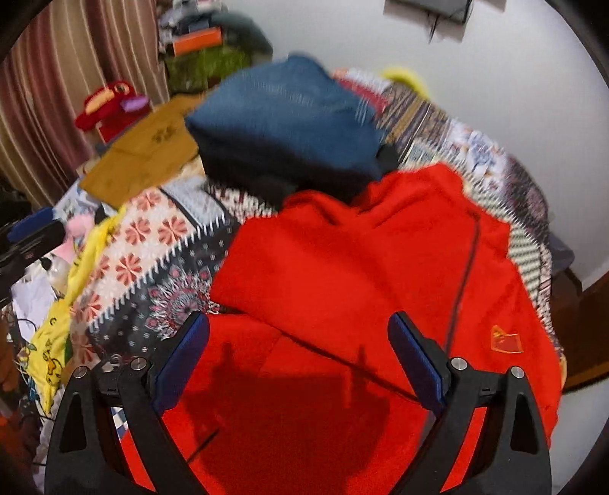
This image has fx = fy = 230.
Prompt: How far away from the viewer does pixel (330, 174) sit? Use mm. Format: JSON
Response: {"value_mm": 243}

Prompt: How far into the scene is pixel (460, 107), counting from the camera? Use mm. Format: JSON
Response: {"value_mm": 842}

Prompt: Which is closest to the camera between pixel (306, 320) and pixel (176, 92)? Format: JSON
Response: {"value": "pixel (306, 320)"}

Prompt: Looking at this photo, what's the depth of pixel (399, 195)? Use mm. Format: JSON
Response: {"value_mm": 279}

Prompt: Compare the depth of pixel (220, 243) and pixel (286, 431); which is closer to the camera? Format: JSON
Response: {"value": "pixel (286, 431)"}

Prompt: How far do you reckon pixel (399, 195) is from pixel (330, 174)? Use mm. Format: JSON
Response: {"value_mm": 104}

